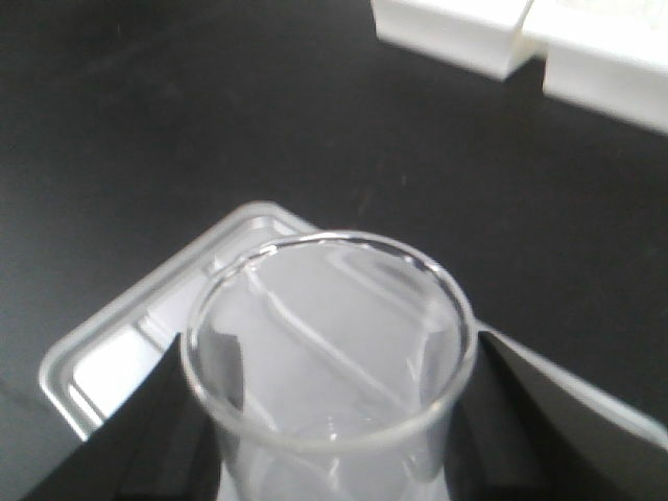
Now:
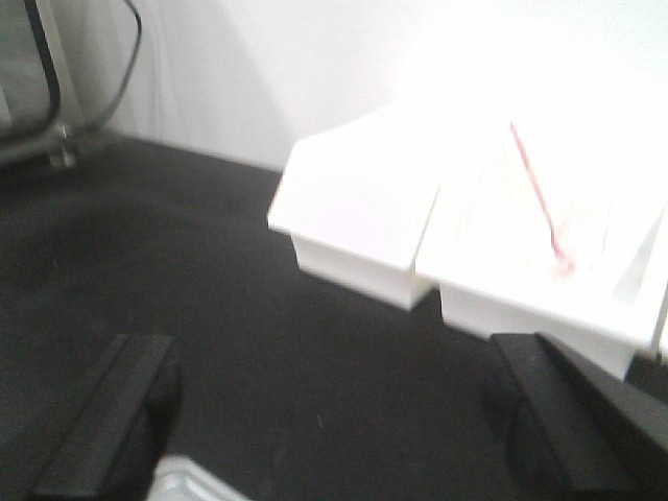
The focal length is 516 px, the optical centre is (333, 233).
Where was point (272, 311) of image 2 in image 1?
[350, 80]
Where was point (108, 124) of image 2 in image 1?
out of view
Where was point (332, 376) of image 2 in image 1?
[416, 142]
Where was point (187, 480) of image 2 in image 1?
[274, 222]
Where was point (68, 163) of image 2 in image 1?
out of view
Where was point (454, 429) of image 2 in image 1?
[547, 194]
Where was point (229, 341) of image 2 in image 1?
[305, 107]
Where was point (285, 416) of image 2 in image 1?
[367, 176]
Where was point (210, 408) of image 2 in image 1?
[291, 166]
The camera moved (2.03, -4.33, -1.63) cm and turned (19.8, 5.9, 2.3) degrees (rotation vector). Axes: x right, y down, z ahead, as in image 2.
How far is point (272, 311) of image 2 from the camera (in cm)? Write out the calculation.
Match in image 1: (350, 80)
Lens distortion: small
Corrected for the turn = (350, 80) rotated by (-19.8, -5.9, -2.3) degrees = (294, 263)
Shift in y = 263 - 311 = -48 px
Pixels from centre = 263 - 233 = 30 px
Depth = (focal length · move down - pixels from centre · move ahead) / shift = (516 · (-4.33) - 30 · (-1.63)) / (-48) = (-2234.28 - (-48.9)) / (-48) = -2185.38 / (-48) = 45.5 cm
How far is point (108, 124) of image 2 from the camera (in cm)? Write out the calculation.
Match in image 1: out of view, so can't triangulate
Depth ≈ 96.4 cm
